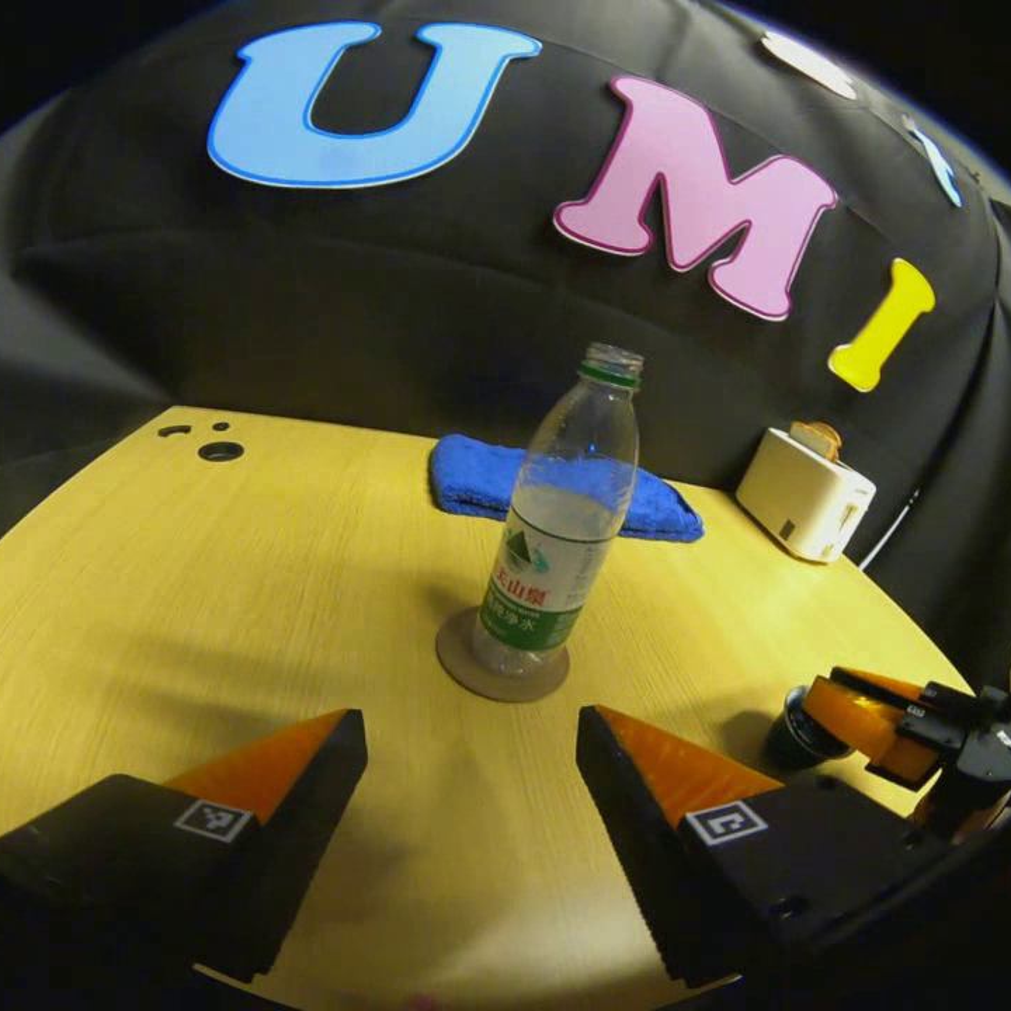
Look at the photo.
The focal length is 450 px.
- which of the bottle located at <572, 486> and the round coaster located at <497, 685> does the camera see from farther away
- The round coaster is more distant.
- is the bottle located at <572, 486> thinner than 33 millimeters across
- No.
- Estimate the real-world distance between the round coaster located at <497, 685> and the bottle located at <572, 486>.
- Roughly 15 centimeters in a straight line.
